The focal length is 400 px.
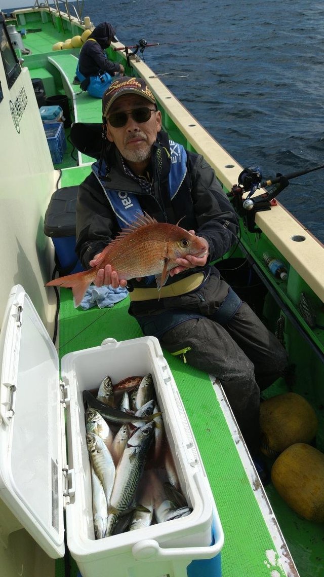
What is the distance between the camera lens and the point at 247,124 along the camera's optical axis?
32.7 ft

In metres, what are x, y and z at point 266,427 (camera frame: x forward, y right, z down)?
(2.85, 0.74, 0.97)

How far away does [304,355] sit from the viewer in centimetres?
329

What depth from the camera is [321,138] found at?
879 cm

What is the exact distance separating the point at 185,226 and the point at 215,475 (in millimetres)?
1616

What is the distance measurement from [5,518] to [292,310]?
2.23 metres

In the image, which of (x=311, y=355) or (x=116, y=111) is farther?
(x=311, y=355)

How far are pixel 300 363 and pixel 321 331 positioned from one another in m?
0.65

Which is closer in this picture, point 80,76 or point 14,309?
point 14,309

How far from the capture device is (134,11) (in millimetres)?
38031

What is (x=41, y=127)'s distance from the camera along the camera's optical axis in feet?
14.9

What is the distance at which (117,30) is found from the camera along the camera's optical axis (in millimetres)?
26531

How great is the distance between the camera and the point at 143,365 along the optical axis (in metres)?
2.41

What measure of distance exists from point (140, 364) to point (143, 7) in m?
47.5

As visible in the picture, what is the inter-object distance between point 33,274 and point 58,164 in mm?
4317

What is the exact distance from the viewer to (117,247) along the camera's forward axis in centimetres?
219

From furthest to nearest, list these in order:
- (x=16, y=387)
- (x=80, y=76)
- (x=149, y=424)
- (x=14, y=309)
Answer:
(x=80, y=76)
(x=149, y=424)
(x=14, y=309)
(x=16, y=387)

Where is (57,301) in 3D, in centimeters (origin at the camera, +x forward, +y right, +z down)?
(349, -90, 12)

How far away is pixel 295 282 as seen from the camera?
2.92 m

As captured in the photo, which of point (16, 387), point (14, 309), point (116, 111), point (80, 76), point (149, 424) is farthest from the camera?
point (80, 76)

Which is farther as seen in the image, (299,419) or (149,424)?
(299,419)

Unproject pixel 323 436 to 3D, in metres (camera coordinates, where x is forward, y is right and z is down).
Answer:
(2.93, 1.17, 1.07)

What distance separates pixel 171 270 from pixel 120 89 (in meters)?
1.17
